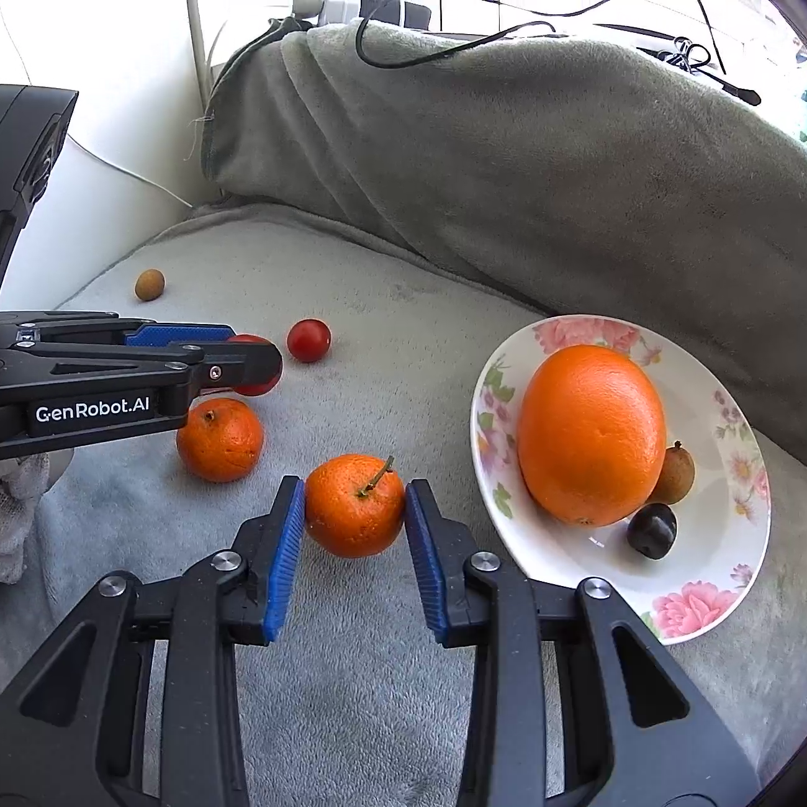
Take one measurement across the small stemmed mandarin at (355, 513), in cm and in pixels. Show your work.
Real size ≈ 3.5 cm
Edges: (355, 453), (355, 558)
Size in the image = 558 − 453 = 105 px
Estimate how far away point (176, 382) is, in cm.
10.0
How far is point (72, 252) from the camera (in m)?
0.30
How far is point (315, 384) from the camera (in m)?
0.21
